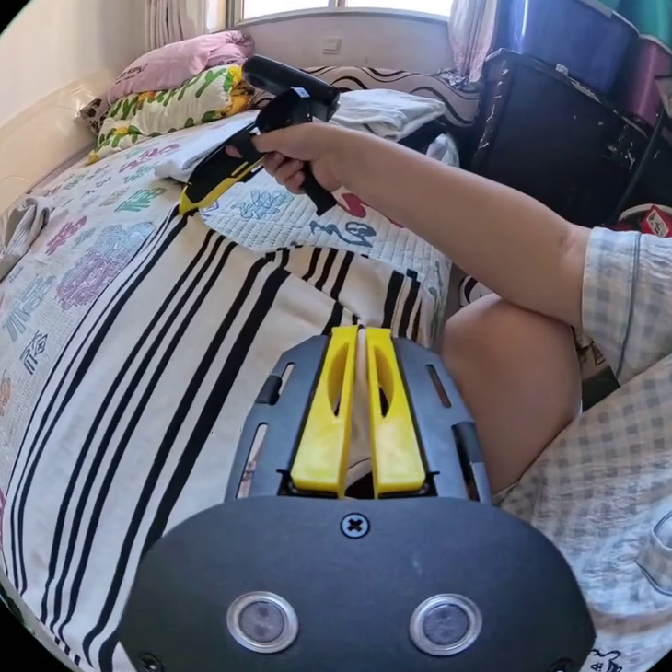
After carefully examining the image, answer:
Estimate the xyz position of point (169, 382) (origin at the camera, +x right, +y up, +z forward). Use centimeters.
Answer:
(-13.9, -3.9, 19.2)

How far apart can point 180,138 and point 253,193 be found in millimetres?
734

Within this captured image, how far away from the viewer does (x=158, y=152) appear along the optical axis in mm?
604

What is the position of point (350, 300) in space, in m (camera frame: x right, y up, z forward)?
(0.013, 0.033, 0.242)

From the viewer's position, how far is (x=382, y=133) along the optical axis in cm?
30.9

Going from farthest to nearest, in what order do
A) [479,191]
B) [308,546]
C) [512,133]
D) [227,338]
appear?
[512,133], [227,338], [479,191], [308,546]

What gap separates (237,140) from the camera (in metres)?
0.206

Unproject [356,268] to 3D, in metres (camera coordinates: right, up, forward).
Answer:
(0.022, 0.073, 0.272)

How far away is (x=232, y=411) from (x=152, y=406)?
0.074 m

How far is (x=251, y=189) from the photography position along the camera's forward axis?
1.294 feet

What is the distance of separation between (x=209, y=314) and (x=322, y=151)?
0.183 metres

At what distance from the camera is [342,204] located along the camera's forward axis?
0.366 meters

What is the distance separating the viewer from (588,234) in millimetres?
136

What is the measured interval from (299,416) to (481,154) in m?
0.981

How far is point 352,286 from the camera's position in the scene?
0.255m

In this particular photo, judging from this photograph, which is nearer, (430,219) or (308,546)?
(308,546)

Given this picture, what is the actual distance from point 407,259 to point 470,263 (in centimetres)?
11.8

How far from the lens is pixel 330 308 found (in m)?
0.229

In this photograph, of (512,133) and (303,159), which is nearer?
(303,159)

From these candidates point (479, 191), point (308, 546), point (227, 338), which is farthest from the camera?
point (227, 338)

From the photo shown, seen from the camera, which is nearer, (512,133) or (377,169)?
(377,169)

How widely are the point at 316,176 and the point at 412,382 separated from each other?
232mm

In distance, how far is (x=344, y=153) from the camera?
0.644 feet
